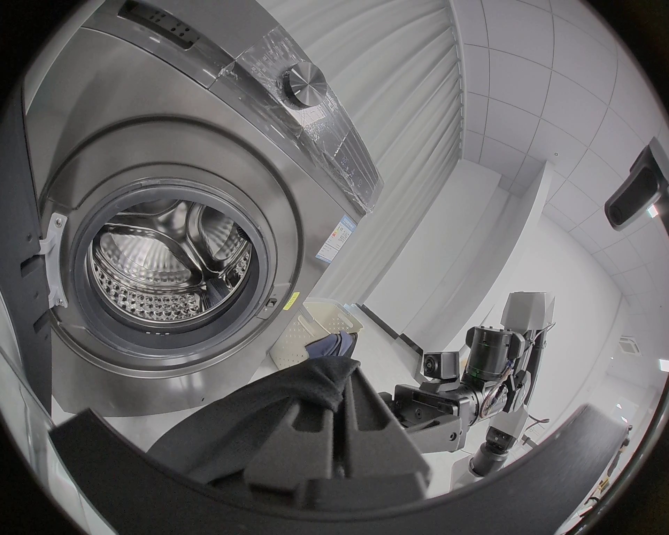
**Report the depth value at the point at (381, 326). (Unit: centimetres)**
Roughly 249.2 centimetres from the viewpoint.

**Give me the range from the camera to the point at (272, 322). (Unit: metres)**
0.424 metres from the camera.

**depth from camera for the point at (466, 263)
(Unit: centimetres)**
I'd say 211.6 centimetres.

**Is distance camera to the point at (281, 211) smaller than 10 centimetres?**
No

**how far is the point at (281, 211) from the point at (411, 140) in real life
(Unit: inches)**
About 59.1 inches.

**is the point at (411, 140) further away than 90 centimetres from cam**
Yes

